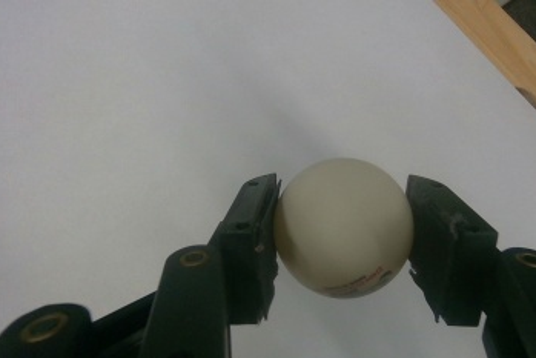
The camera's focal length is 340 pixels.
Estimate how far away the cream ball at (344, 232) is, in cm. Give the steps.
Actual size ≈ 3.2 cm
Opposite edges: (344, 159), (344, 297)
Apparent size = 297 − 159 = 138 px
Depth = focal length × actual size ÷ apparent size = 340 × 3.2 ÷ 138 = 7.9 cm
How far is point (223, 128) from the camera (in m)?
0.238
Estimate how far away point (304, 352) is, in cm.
21.1
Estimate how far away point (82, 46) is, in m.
0.231
